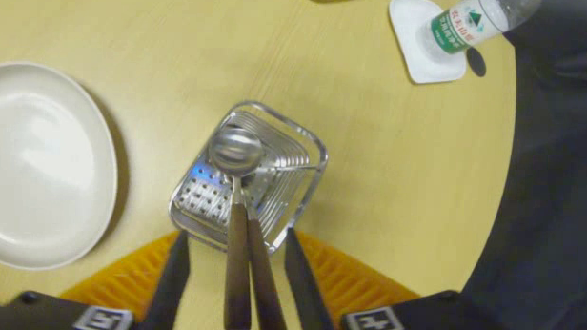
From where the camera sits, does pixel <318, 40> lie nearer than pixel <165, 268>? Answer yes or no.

no

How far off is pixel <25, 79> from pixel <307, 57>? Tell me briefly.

Around 29.0 cm.

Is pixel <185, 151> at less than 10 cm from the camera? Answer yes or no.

no

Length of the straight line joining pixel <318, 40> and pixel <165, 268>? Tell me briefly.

It's about 30.0 cm.

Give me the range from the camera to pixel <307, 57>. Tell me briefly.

31.1 cm or so.

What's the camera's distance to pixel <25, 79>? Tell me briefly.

Around 19.8 cm.

